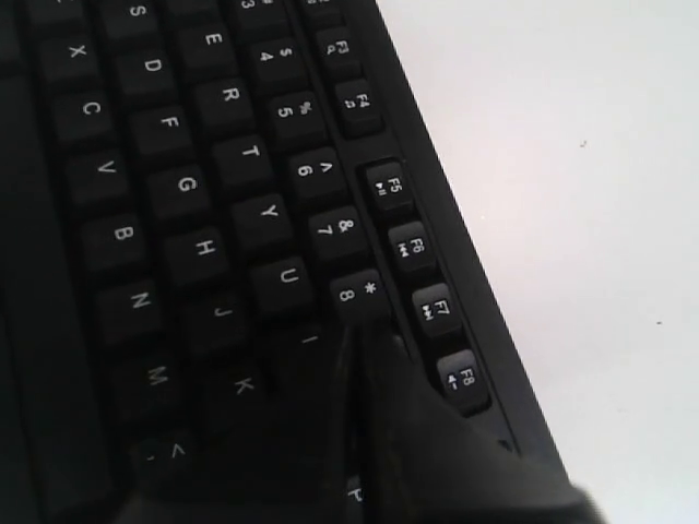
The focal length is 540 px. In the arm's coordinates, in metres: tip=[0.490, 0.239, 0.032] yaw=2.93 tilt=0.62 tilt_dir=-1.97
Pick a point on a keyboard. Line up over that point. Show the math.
Keyboard: at (224, 188)
Spot straight below the gripper: (343, 389)
Offset right in the image ≈ -0.034 m
Offset up in the image ≈ 0.053 m
Image right, in the arm's axes = (cos(yaw), sin(yaw)) = (cos(2.93), sin(2.93)) = (-0.978, 0.210)
Image up, in the arm's axes = (-sin(yaw), cos(yaw)) = (-0.210, -0.978)
Move = offset right * image right + offset up * image up = -0.034 * (-0.978, 0.210) + 0.053 * (-0.210, -0.978) = (0.022, -0.059) m
New position = tip + move = (0.490, 0.239) + (0.022, -0.059) = (0.512, 0.180) m
Distance to move = sqrt(0.022^2 + (-0.059)^2) = 0.063 m
Lined up before the move (within 0.02 m)? 0.063 >= 0.02, so no
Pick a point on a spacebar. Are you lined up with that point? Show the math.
Spacebar: at (59, 404)
Spot straight below the gripper: (343, 389)
Offset right in the image ≈ -0.068 m
Offset up in the image ≈ -0.004 m
Image right, in the arm's axes = (cos(yaw), sin(yaw)) = (cos(2.93), sin(2.93)) = (-0.978, 0.210)
Image up, in the arm's axes = (-sin(yaw), cos(yaw)) = (-0.210, -0.978)
Move = offset right * image right + offset up * image up = -0.068 * (-0.978, 0.210) + (-0.004) * (-0.210, -0.978) = (0.067, -0.010) m
New position = tip + move = (0.490, 0.239) + (0.067, -0.010) = (0.557, 0.229) m
Distance to move = sqrt(0.067^2 + (-0.010)^2) = 0.068 m
Lined up (within 0.02 m)? 0.068 >= 0.02, so no
